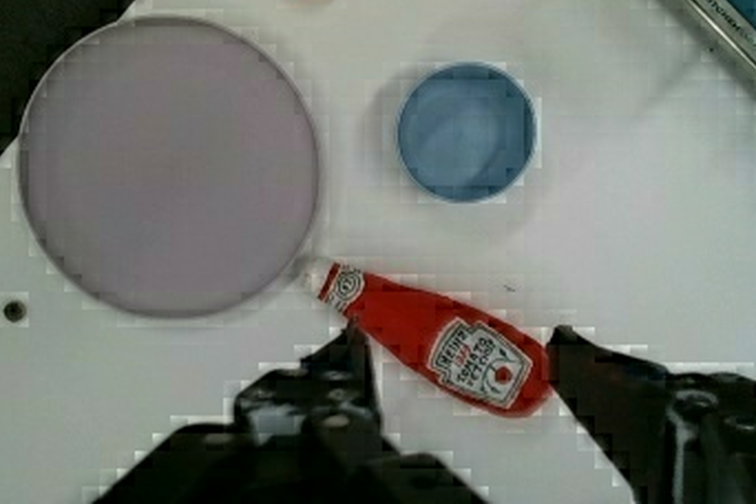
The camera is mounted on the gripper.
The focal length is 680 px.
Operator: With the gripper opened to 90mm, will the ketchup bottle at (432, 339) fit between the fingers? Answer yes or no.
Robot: Yes
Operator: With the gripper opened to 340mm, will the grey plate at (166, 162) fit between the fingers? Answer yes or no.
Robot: Yes
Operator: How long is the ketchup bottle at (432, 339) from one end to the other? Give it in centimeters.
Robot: 19cm
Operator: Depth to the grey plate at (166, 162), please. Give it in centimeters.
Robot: 57cm
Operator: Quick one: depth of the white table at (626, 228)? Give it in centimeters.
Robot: 59cm
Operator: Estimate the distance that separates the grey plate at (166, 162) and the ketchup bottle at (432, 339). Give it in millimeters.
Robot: 260mm
